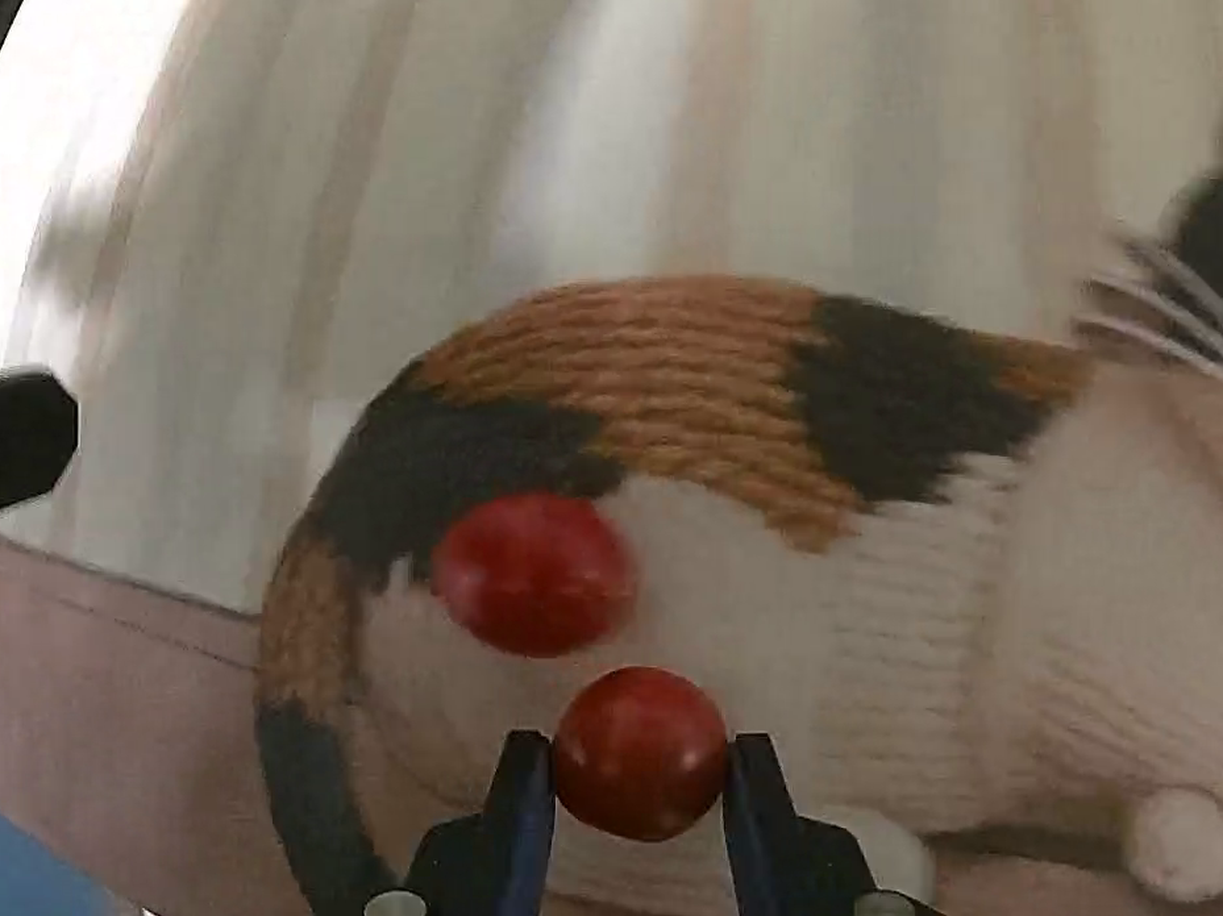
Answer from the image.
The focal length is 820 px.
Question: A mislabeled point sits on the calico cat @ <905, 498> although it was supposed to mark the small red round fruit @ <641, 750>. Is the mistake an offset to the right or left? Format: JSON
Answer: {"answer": "right"}

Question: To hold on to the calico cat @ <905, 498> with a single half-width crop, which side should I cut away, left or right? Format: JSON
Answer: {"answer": "left"}

